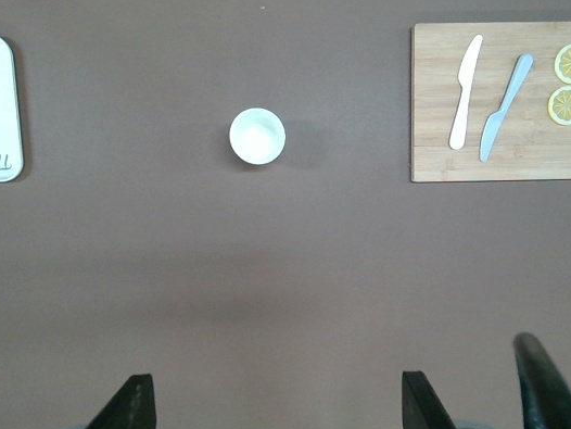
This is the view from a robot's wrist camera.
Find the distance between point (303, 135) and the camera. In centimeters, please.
Judging by eye, point (303, 135) is 66.3 centimeters from the camera.
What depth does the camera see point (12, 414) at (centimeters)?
The distance between the camera and point (12, 414) comes out to 72.1 centimeters.
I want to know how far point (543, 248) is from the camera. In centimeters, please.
The camera sees point (543, 248) at a depth of 67.2 centimeters.
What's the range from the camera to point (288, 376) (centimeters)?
In camera coordinates, point (288, 376) has a depth of 70.4 centimeters.
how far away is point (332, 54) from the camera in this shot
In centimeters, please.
Measured from the camera, point (332, 54) is 65.0 centimeters away.
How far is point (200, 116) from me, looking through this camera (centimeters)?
Point (200, 116) is at a depth of 66.4 centimeters.
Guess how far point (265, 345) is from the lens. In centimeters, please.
Relative to the camera, point (265, 345) sits at a depth of 69.9 centimeters.
